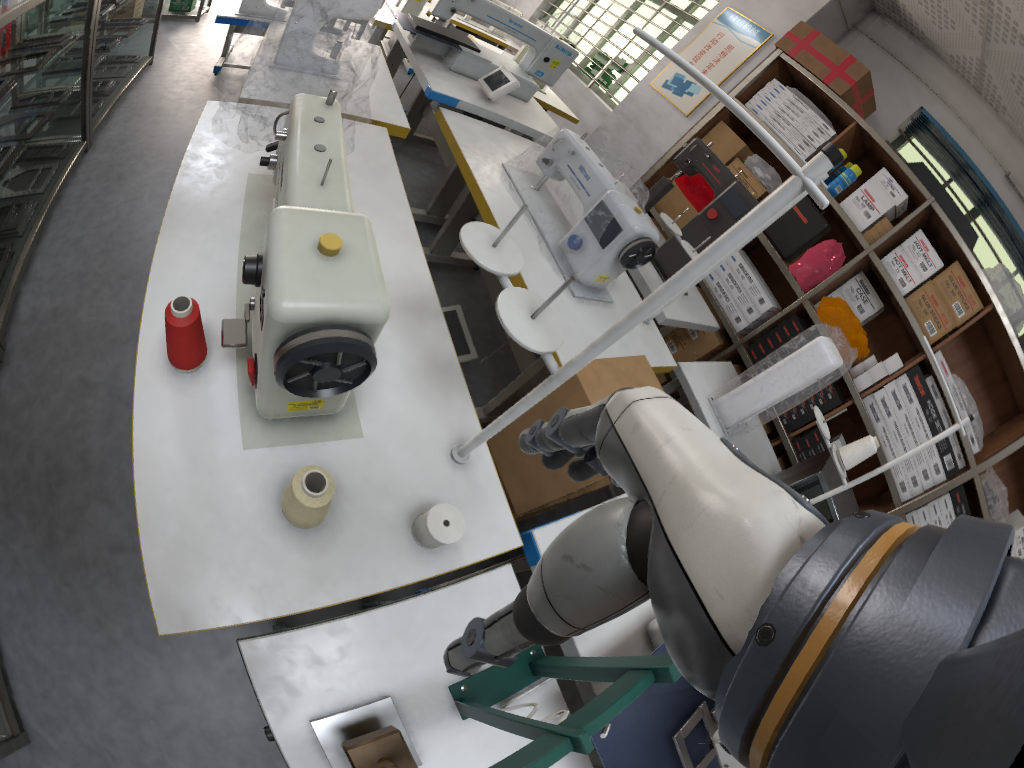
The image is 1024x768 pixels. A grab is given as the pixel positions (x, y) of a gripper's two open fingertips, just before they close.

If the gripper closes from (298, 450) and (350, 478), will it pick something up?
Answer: No

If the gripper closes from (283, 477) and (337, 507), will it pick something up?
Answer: Yes

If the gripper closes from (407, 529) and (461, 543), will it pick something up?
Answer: Yes

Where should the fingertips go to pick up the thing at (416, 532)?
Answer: [[425, 503], [449, 552]]

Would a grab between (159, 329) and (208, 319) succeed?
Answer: Yes

